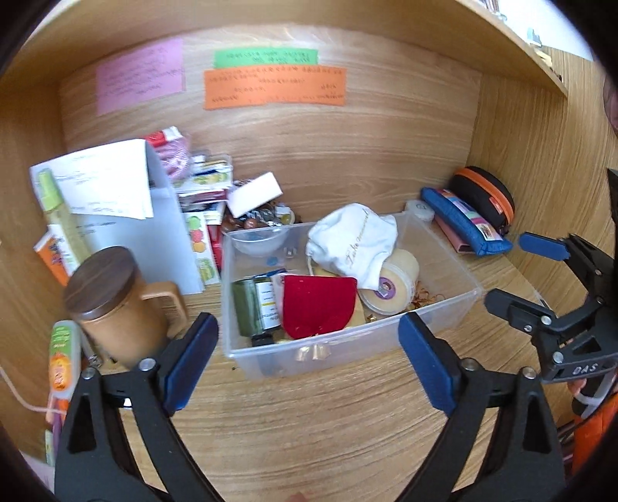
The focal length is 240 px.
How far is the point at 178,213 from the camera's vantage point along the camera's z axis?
0.212 metres

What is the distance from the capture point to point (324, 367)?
0.676 ft

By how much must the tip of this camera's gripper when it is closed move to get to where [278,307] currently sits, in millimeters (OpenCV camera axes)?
(-28, 17, 83)

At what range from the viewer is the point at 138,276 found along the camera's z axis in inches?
6.41

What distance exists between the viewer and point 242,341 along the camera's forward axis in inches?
7.26

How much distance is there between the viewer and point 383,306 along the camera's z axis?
247 millimetres

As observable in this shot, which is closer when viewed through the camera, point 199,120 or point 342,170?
point 199,120

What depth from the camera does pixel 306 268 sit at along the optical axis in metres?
0.311

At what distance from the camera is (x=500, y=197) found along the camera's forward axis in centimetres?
29.9

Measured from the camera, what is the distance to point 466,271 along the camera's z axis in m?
0.213

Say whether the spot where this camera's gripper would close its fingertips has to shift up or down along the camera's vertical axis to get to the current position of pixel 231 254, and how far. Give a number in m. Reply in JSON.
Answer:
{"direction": "up", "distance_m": 0.032}

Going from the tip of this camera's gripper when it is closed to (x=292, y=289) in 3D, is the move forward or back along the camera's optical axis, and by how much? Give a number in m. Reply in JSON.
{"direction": "forward", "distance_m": 0.088}

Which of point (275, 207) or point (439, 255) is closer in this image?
point (439, 255)

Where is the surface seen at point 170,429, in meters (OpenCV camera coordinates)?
(-0.035, 0.045, 0.040)

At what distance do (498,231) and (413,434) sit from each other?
0.349 m

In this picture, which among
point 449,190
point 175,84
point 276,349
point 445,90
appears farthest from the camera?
point 449,190

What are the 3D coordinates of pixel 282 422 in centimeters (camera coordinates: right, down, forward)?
(-2.3, 14.7, 16.6)

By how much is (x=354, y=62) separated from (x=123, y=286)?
0.378 meters

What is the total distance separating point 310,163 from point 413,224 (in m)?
0.175

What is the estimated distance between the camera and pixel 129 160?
0.433ft

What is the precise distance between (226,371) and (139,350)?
87 mm

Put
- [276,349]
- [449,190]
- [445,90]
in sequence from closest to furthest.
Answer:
[276,349], [445,90], [449,190]

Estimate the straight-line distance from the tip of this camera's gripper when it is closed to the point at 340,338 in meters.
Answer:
0.048

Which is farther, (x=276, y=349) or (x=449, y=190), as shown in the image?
(x=449, y=190)

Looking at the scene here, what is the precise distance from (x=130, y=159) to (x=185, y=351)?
0.150 metres

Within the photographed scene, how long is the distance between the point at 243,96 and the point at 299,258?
9.18 inches

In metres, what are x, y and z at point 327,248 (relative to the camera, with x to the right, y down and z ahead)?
(0.018, -0.004, 0.237)
